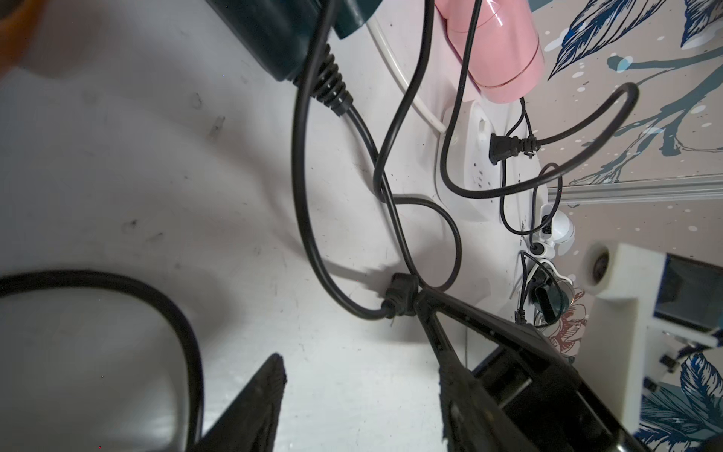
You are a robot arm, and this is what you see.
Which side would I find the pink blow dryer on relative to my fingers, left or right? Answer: Right, no doubt.
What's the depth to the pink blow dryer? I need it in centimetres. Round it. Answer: Estimated at 25 centimeters.
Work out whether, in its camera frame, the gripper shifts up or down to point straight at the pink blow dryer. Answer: In the picture, up.
